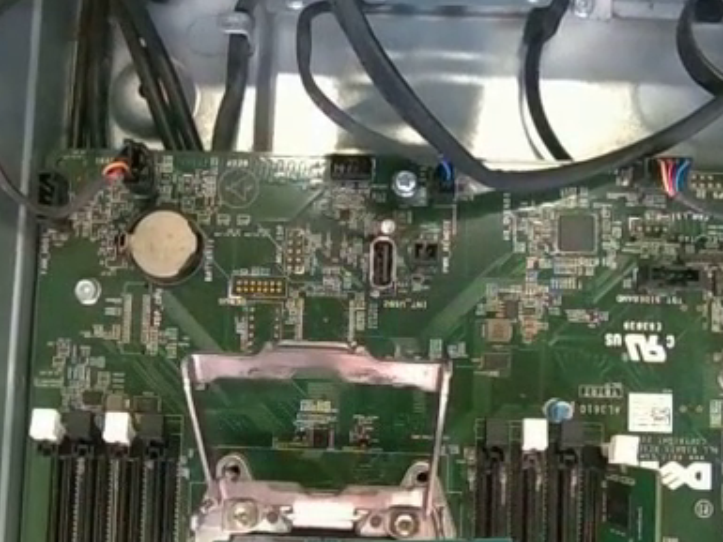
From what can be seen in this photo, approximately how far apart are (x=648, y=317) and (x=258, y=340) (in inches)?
4.56

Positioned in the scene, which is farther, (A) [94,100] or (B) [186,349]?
(A) [94,100]

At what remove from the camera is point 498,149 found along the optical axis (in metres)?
0.242

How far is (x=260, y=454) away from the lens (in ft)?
0.705

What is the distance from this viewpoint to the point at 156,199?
230 mm

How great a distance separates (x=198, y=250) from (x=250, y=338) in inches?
1.19

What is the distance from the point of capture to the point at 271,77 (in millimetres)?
250

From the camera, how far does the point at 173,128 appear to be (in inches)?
9.58

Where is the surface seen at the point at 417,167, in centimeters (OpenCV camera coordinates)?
(1.7, -3.1, 22.9)

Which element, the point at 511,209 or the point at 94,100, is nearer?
the point at 511,209

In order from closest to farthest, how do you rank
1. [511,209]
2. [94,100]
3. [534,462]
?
[534,462] → [511,209] → [94,100]

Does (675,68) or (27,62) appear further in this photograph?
(675,68)

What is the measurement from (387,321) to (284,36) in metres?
0.102

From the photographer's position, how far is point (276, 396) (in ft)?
0.714

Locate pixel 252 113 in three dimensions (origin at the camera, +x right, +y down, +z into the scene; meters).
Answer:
(-0.035, -0.051, 0.249)

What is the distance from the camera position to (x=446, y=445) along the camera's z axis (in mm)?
214

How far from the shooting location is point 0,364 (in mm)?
210

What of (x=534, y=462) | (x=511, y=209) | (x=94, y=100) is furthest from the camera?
(x=94, y=100)

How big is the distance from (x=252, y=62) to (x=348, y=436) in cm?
12.6

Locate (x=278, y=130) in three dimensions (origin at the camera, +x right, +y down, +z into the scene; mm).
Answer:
(-27, -45, 247)

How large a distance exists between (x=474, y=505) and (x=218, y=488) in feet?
0.243

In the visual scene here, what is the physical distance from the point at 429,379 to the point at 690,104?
12.4cm

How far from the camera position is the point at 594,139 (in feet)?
0.792
